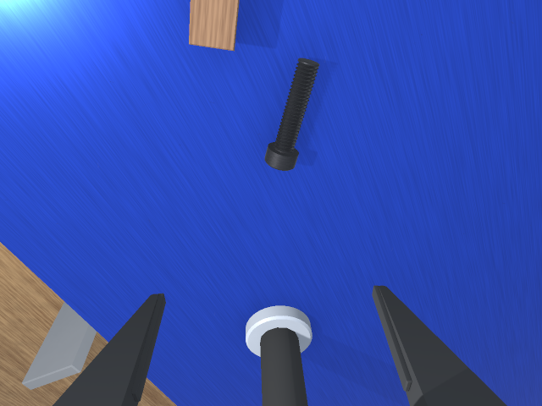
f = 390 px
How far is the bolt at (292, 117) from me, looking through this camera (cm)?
34.8 cm
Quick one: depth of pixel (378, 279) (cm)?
49.6 cm
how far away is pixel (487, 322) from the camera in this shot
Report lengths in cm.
55.5 cm
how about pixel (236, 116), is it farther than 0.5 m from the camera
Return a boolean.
False
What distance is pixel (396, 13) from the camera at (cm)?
32.9 cm
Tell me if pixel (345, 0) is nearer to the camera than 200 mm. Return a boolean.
False
